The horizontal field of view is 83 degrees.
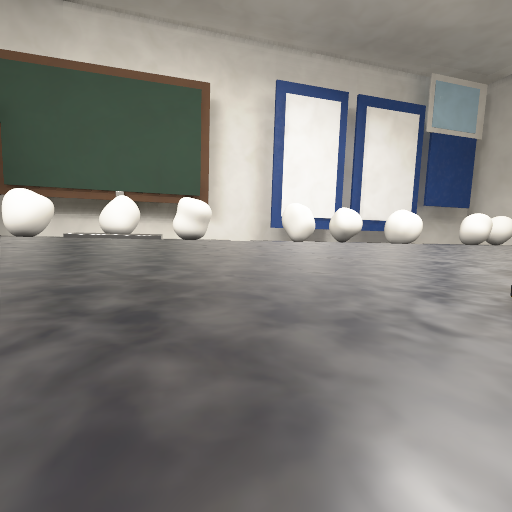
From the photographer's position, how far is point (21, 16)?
3080mm

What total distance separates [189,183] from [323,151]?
5.809 ft

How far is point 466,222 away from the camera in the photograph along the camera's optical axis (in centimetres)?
298.2

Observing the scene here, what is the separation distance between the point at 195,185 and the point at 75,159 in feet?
4.130

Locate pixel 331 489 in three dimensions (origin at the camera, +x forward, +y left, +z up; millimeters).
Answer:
(70, -18, -57)

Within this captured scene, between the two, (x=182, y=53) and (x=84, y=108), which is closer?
(x=84, y=108)

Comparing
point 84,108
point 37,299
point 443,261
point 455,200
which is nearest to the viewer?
point 37,299

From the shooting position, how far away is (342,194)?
3.916m

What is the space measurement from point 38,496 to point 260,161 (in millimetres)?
4087

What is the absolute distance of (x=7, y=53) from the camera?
2.829 m

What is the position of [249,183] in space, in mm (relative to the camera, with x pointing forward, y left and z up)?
(3918, 88, 984)

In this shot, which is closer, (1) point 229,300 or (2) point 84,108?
(1) point 229,300

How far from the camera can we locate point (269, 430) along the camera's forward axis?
90 millimetres

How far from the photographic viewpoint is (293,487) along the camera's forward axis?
71mm

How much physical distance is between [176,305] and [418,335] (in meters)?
0.168

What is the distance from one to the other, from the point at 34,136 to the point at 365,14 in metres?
3.784

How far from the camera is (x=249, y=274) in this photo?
0.379 metres

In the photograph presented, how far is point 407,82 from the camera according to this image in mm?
4389

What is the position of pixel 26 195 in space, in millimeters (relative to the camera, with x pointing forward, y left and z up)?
(1891, 1503, 396)

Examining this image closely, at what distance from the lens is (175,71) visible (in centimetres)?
353.0

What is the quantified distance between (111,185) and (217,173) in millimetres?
1286

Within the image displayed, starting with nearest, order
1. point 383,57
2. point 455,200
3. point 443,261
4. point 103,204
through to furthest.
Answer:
1. point 443,261
2. point 103,204
3. point 383,57
4. point 455,200

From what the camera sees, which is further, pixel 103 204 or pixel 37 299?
pixel 103 204
